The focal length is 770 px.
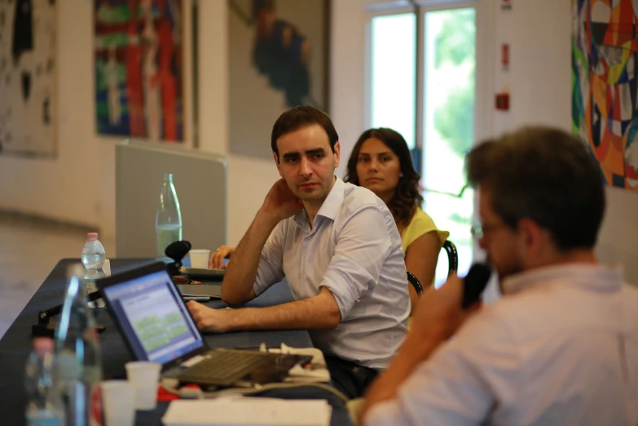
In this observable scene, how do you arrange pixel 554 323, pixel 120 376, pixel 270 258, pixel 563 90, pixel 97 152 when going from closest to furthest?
pixel 554 323 → pixel 120 376 → pixel 270 258 → pixel 563 90 → pixel 97 152

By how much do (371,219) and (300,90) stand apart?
4.10 metres

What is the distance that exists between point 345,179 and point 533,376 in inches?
94.0

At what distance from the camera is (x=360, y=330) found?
7.28ft

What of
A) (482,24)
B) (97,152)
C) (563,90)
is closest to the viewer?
(563,90)

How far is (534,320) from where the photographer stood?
1.13 meters

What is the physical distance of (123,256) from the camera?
3746 mm

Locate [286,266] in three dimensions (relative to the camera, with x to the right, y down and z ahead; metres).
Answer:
(-0.10, 0.17, 2.43)

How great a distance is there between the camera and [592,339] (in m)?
1.14

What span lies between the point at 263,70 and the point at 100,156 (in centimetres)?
332

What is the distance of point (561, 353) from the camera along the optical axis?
1119mm

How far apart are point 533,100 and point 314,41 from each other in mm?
2141

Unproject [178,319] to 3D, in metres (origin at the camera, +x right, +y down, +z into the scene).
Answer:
(-0.33, 0.25, 1.81)

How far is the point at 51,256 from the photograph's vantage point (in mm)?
7605

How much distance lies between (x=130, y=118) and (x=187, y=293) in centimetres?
638

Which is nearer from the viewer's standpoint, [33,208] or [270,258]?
[270,258]

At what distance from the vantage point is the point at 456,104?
5430 mm

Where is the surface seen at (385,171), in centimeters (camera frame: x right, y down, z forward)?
(28, -18, 328)

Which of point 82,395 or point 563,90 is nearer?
point 82,395

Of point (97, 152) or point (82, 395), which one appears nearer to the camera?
point (82, 395)

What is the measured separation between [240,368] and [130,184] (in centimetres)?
222

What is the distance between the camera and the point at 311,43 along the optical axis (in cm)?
609

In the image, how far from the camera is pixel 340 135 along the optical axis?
600 centimetres
